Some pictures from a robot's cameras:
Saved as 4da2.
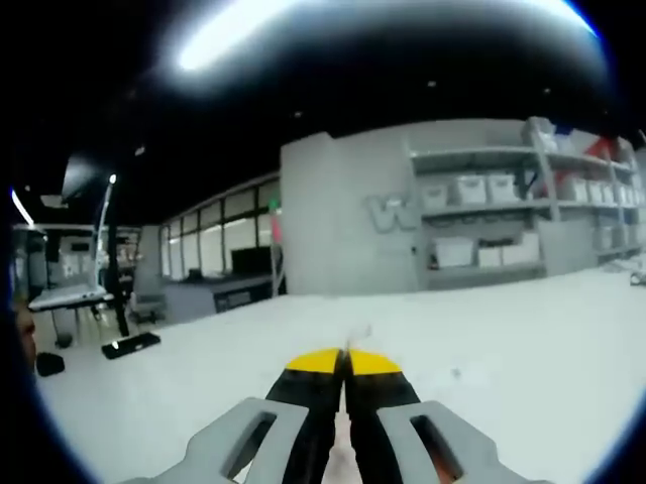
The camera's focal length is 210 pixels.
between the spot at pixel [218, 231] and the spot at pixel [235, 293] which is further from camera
The spot at pixel [218, 231].
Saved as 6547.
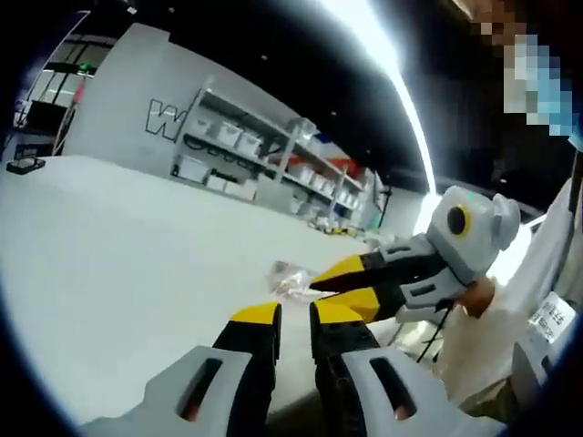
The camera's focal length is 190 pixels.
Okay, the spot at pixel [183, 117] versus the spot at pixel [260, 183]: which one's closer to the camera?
The spot at pixel [260, 183].
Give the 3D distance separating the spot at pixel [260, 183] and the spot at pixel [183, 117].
About 1.83 meters.
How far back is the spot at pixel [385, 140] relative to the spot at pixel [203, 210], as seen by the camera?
About 2.79 meters.
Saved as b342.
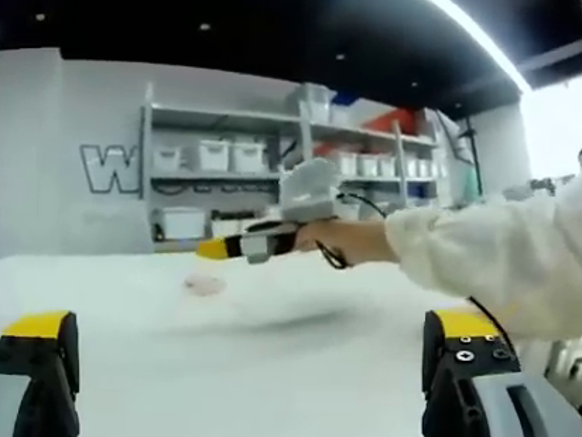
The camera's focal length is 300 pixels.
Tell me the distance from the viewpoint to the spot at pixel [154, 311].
About 0.40 meters.
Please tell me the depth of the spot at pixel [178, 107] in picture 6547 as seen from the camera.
About 2.01 meters.
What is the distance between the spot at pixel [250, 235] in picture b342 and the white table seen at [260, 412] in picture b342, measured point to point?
About 0.22 meters.
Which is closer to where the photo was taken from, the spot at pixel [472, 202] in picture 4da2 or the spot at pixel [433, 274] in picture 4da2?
The spot at pixel [472, 202] in picture 4da2.
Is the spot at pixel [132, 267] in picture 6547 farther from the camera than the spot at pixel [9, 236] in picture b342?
No.
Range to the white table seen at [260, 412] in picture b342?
About 0.18 meters.
